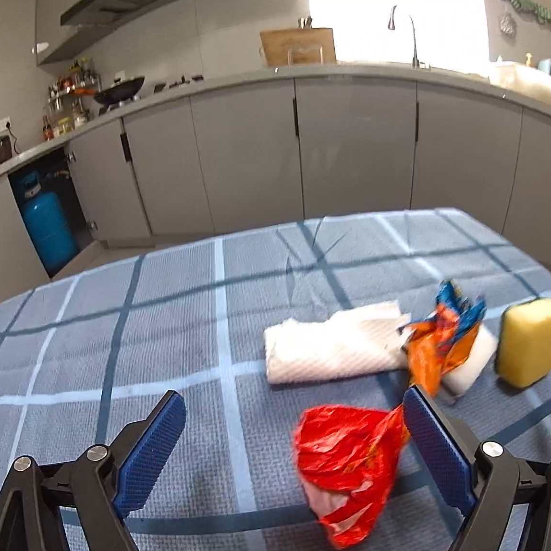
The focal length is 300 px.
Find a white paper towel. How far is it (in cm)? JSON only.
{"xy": [334, 346], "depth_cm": 19.2}
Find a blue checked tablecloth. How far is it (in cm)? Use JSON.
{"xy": [180, 322], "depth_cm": 24.7}
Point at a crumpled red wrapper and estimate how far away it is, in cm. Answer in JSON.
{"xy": [348, 471], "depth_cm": 12.4}
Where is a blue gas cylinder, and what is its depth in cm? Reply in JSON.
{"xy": [48, 226], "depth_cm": 117.4}
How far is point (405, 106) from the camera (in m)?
0.785
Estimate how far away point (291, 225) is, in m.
0.361
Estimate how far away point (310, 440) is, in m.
0.125
